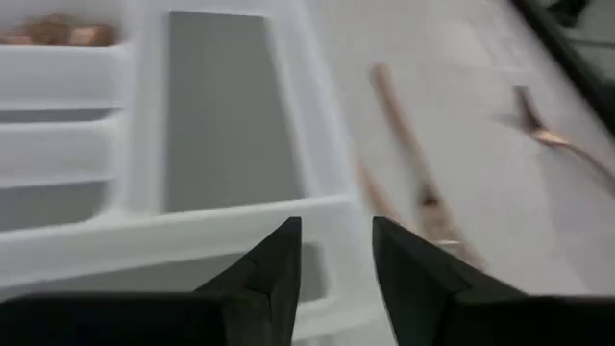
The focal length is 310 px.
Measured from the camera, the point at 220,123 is 233 millimetres away.
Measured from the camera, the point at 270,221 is 173 millimetres away.
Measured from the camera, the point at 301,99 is 237 millimetres away.
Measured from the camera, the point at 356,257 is 164 millimetres away.
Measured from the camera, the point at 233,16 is 297 millimetres away.
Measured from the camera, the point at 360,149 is 250 millimetres away.
